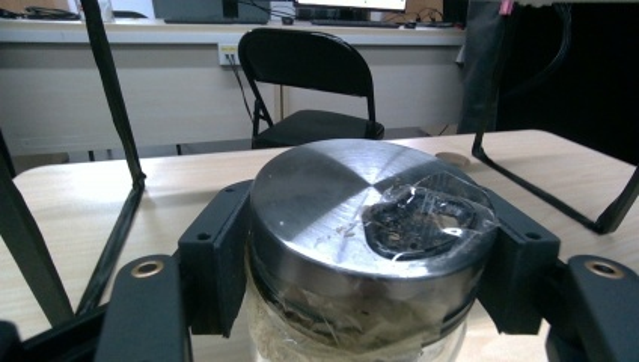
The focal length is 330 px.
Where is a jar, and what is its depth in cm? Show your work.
Position in the image: (374, 220)
Opposite edges: (247, 251), (489, 251)
Size in pixels = 489 - 247 = 242 px
Real size ≈ 5.6 cm
Distance from the camera = focal length · real size / size in pixels = 330 · 5.6 / 242 = 7.6 cm
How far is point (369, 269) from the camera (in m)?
0.064
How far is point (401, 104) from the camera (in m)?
1.710
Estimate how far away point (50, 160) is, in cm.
142.4
